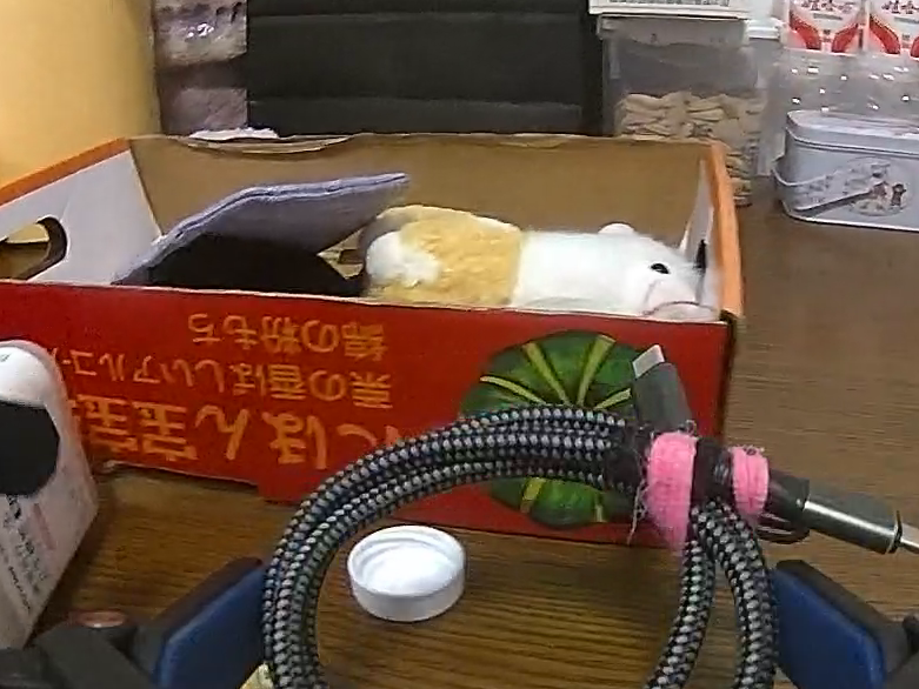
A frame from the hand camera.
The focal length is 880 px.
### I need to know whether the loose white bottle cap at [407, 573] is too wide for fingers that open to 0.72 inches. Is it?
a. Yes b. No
a

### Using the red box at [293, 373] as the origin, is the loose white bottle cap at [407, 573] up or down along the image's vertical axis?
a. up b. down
b

